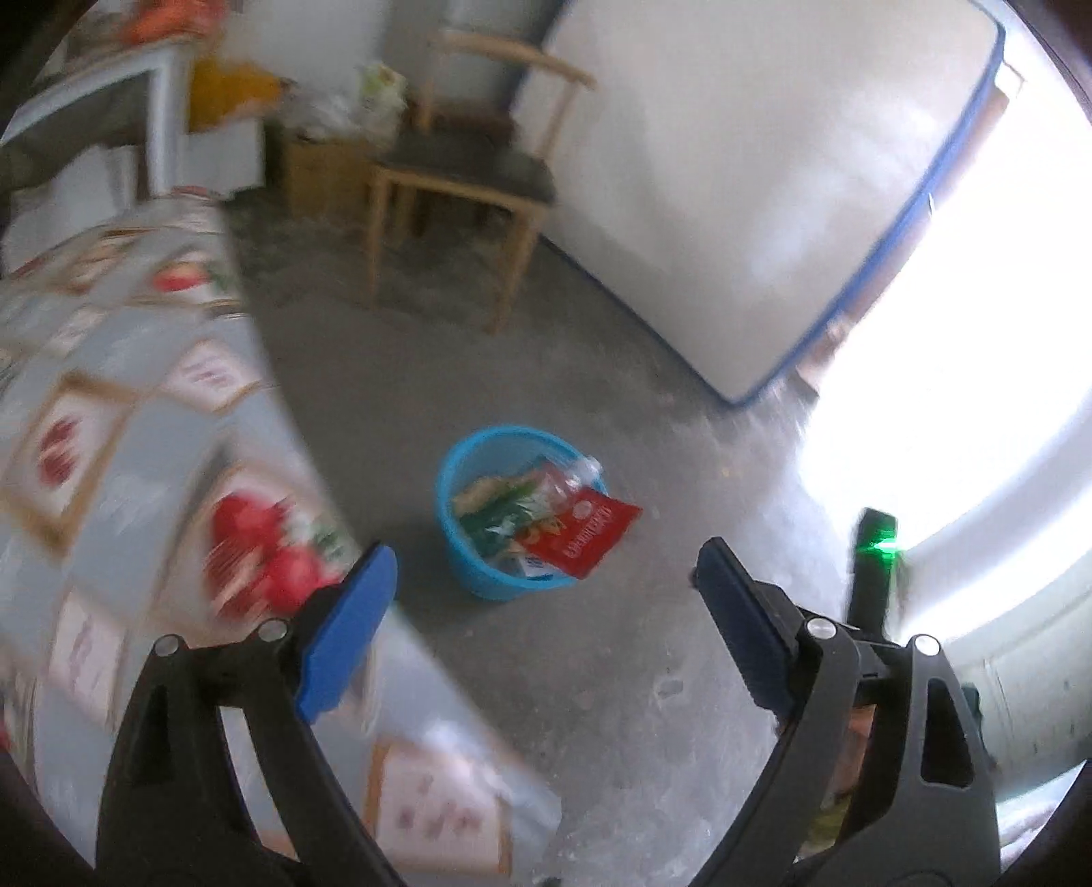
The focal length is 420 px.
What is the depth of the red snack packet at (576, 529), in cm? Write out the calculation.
Physical size ≈ 12.2 cm
Edges: (546, 562), (607, 497)
Size in the image = √((607 - 546)² + (562 - 497)²) = 89 px
Distance from the camera = focal length × physical size / size in the image = 420 × 12.2 / 89 = 57.6 cm
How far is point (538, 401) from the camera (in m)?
0.970
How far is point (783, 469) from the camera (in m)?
1.186
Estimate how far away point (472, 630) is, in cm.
61.1
